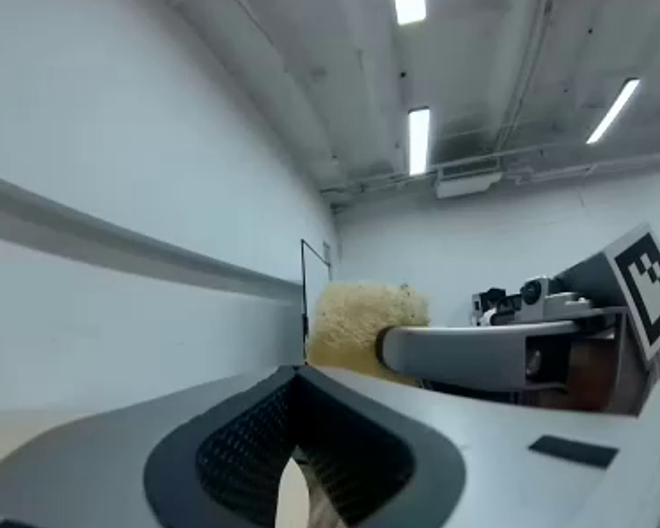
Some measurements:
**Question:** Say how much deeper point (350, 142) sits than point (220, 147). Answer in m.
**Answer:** 1.41 meters

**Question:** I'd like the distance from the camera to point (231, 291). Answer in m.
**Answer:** 1.71 meters

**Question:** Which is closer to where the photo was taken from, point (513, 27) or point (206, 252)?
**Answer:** point (206, 252)

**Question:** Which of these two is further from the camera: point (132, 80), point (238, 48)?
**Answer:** point (238, 48)

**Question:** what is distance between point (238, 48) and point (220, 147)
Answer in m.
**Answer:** 0.82 meters

